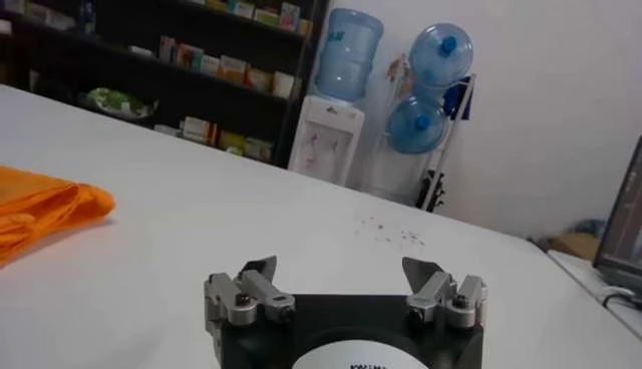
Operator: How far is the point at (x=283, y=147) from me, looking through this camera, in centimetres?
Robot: Approximately 193.8 centimetres
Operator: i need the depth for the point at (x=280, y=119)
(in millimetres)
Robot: Approximately 1916 millimetres
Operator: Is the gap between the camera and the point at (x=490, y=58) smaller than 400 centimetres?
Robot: Yes
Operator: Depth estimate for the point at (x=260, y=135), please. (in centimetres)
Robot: Approximately 195.3 centimetres
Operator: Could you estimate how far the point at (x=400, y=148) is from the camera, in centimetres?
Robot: Approximately 160.4 centimetres
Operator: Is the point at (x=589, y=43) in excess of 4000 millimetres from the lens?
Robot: No
